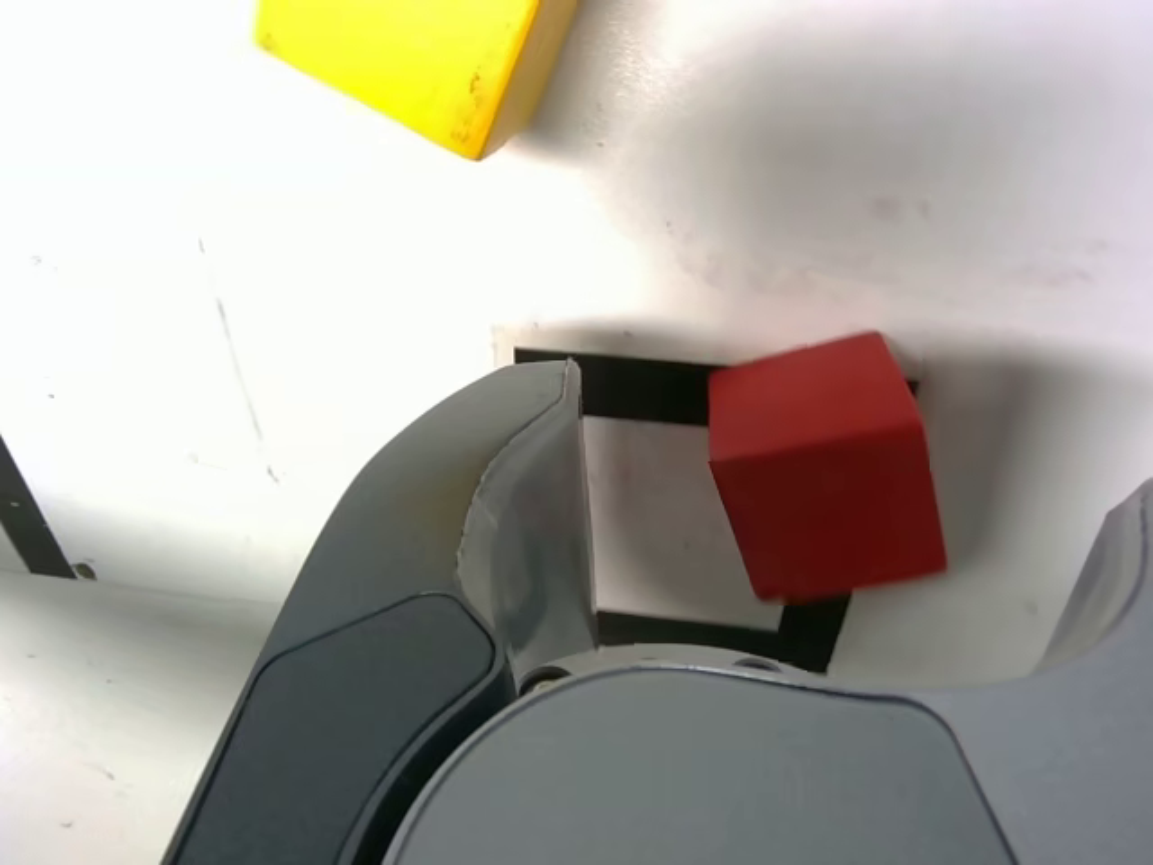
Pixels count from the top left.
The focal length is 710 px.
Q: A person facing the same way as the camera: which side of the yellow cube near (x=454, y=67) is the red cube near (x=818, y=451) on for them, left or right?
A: right
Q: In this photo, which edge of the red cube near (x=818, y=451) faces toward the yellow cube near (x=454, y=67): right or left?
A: left
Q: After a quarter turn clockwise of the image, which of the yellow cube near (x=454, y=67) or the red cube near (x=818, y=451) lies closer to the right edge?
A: the yellow cube
